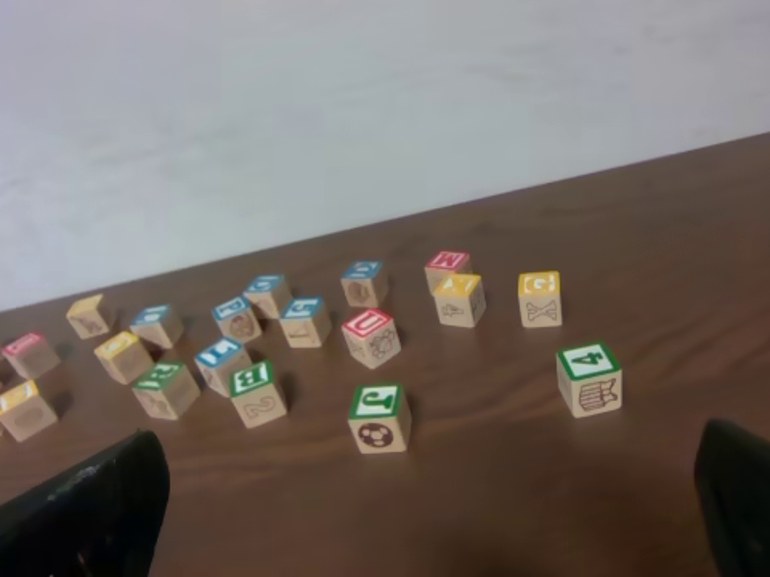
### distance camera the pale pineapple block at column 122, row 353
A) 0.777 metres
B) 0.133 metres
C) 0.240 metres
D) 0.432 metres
D)

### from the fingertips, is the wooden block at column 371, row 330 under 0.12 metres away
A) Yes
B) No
B)

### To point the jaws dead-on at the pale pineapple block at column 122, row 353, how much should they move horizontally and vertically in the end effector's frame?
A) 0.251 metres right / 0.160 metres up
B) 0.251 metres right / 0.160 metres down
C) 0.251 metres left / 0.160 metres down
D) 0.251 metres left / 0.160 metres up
C)

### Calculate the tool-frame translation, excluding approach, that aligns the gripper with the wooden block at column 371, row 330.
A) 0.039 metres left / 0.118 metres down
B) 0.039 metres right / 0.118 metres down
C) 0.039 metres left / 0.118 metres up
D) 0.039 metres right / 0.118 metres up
A)

